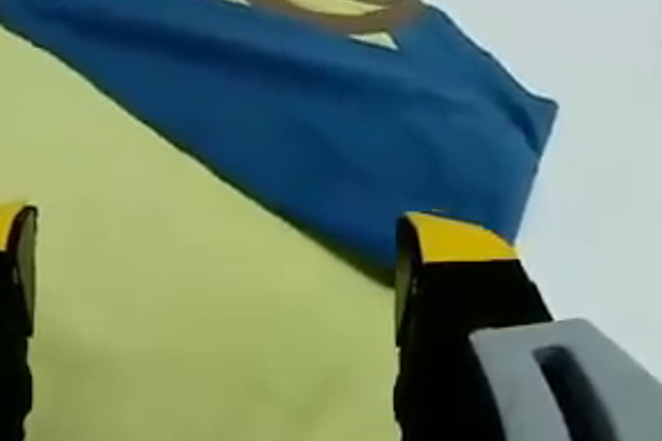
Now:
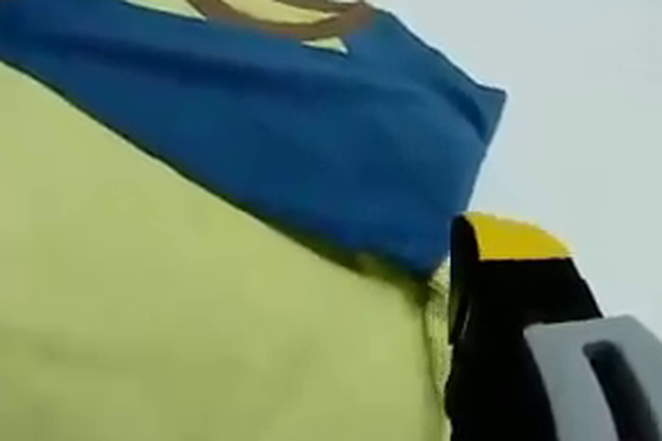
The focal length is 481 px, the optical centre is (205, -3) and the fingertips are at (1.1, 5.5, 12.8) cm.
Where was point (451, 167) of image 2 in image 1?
[501, 181]
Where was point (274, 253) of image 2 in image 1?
[307, 264]
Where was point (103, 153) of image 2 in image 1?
[130, 145]
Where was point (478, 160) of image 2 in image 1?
[530, 175]
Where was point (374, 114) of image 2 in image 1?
[422, 119]
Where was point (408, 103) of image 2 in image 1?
[458, 108]
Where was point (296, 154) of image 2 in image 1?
[340, 157]
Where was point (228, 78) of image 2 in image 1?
[268, 70]
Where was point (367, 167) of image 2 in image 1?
[412, 176]
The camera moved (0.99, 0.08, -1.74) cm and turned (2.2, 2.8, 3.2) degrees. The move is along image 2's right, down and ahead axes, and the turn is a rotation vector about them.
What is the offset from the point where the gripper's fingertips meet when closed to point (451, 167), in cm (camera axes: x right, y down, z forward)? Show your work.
Same point in image 1: (501, 181)
Lens distortion: too large to triangulate
Depth by eye ≈ 19.4 cm
Right of the camera ≈ 11.5 cm
Down from the camera ≈ 7.9 cm
Offset = (right, down, depth) − fingertips = (11.5, 7.9, 19.4) − (1.1, 5.5, 12.8) = (10.4, 2.4, 6.6) cm
Between the fingers? no
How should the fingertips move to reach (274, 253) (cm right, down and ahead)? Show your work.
Same point in image 1: (307, 264)
Lens distortion: too large to triangulate
Depth by eye ≈ 17.2 cm
Right of the camera ≈ 2.7 cm
Down from the camera ≈ 10.3 cm
Offset = (right, down, depth) − fingertips = (2.7, 10.3, 17.2) − (1.1, 5.5, 12.8) = (1.6, 4.8, 4.4) cm
Between the fingers? no
